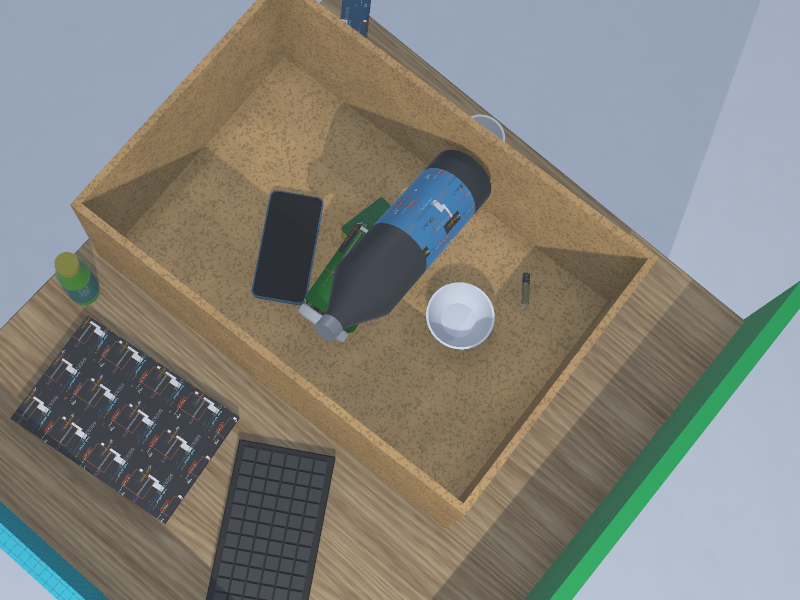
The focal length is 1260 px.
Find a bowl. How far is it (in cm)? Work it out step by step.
Position in the image: (460, 315)
Endpoints: (436, 291), (484, 339)
Apparent size = √((484 - 436)² + (339 - 291)²) = 68 px
Real size ≈ 9.3 cm
Depth = focal length × real size / apparent size = 1260 × 9.3 / 68 = 172.3 cm
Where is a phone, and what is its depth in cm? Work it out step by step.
Position in the image: (287, 247)
Endpoints: (277, 301), (297, 194)
Apparent size = √((297 - 277)² + (301 - 194)²) = 109 px
Real size ≈ 15.6 cm
Depth = focal length × real size / apparent size = 1260 × 15.6 / 109 = 180.3 cm
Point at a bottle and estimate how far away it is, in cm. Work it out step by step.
Position in the image: (404, 242)
Endpoints: (373, 225), (424, 272)
Apparent size = √((424 - 373)² + (272 - 225)²) = 69 px
Real size ≈ 8.7 cm
Depth = focal length × real size / apparent size = 1260 × 8.7 / 69 = 158.9 cm
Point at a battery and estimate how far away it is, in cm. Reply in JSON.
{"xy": [525, 288], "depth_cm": 175.0}
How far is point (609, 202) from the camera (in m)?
2.782
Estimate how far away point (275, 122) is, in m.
1.794
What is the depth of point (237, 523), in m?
1.639
